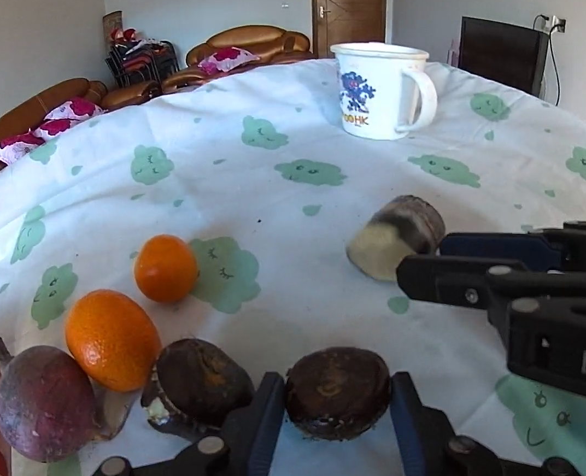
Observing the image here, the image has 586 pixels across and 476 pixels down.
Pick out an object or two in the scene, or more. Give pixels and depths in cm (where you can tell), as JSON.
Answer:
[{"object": "purple fruit", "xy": [46, 402]}, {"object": "dark brown fruit", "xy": [338, 394], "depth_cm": 9.8}]

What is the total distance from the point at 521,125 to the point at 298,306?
0.317 metres

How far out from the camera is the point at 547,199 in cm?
22.6

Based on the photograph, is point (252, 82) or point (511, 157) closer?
point (511, 157)

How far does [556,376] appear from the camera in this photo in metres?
0.050

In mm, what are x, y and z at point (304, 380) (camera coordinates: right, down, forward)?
(3, 48, 106)

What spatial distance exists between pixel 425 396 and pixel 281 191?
0.576ft

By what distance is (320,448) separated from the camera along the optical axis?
0.344 feet

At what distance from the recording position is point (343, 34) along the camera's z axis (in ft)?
11.657

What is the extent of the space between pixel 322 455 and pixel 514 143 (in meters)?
0.339

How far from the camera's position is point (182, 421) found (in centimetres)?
9.1

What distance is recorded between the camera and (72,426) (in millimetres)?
93

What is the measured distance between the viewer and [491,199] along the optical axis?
0.228 m

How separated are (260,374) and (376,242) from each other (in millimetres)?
80

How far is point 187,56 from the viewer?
10.915 ft

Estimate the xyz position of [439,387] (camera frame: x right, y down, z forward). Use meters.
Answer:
(0.060, 0.061, 0.118)

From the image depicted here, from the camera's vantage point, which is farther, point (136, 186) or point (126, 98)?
point (126, 98)
